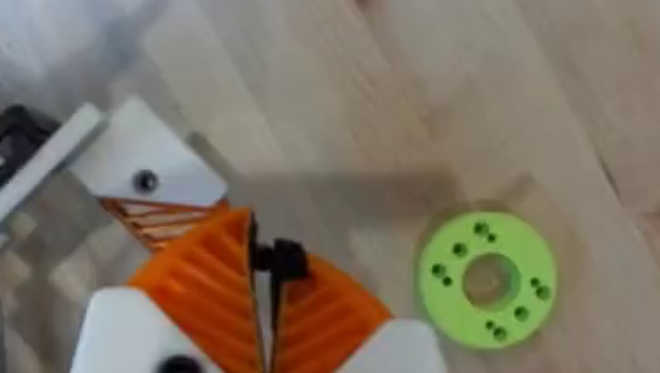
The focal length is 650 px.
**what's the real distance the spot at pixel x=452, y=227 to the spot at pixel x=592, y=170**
~10.7 cm

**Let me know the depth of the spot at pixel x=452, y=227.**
~42.6 cm

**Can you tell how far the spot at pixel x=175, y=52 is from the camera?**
~42.5 cm

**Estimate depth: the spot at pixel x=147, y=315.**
~14.8 cm

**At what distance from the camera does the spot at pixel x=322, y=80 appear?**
~43.5 cm

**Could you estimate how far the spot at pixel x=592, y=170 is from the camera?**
~45.6 cm

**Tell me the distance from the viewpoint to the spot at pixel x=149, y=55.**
~42.3 cm

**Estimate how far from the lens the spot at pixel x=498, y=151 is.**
~44.9 cm

